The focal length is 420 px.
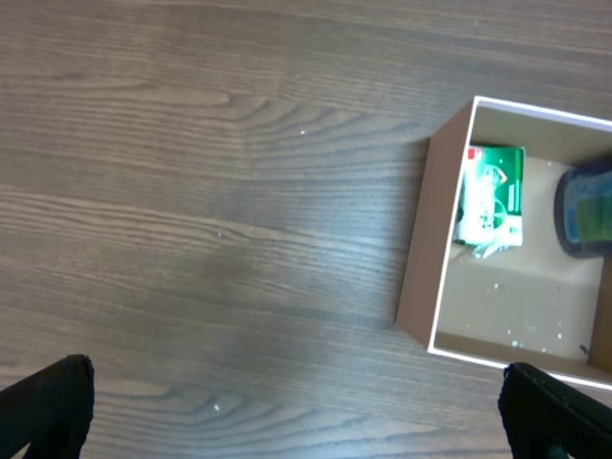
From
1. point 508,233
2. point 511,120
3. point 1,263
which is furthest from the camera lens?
point 1,263

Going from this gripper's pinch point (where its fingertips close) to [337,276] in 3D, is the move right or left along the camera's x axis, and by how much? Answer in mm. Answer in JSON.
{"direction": "right", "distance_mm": 32}

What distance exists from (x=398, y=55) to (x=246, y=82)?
151 mm

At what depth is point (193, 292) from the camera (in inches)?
15.32

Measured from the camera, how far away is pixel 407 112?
1.318 feet

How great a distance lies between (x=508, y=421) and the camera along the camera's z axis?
94 mm

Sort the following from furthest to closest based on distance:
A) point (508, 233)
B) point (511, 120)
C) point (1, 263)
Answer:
1. point (1, 263)
2. point (508, 233)
3. point (511, 120)

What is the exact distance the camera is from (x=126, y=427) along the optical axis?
38.1 cm

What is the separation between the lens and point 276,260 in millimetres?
392

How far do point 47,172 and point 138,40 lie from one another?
0.16 meters

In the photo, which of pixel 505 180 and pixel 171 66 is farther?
pixel 171 66

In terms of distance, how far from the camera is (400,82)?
15.89 inches

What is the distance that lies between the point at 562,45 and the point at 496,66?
0.07m

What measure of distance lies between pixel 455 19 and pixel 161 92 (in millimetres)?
298

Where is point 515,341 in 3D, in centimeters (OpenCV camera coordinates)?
(19.6, 10.4, 38.7)

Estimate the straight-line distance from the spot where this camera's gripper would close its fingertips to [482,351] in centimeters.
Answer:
27.8

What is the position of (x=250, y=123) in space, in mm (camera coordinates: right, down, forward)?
(-54, -103, 400)

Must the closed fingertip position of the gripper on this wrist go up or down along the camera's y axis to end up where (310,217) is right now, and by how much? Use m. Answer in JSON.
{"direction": "up", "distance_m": 0.045}

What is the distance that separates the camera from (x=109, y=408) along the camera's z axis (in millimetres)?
382

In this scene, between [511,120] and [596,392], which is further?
[596,392]

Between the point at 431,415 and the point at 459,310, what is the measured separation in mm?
100

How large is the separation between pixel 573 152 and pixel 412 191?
140 millimetres

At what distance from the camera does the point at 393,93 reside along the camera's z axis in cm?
40.3

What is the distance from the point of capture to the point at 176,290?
1.276 ft

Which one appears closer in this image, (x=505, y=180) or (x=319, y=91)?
(x=505, y=180)

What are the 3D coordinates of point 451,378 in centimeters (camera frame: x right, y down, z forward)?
(13.6, 13.9, 38.6)

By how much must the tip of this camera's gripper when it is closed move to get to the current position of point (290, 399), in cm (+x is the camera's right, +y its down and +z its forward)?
(-1.3, 12.4, 28.8)
